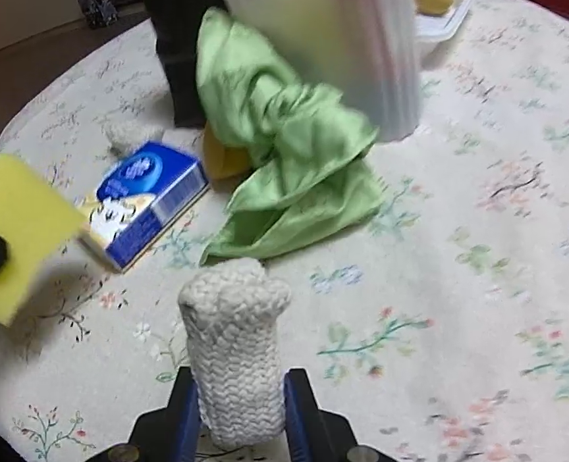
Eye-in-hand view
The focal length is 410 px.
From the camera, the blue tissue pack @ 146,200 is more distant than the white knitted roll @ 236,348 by 0.106 m.
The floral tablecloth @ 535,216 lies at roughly 0.185 m from the camera.
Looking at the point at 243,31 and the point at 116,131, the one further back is the point at 116,131.
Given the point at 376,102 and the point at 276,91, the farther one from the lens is the point at 376,102.
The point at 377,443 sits 0.132 m from the camera.
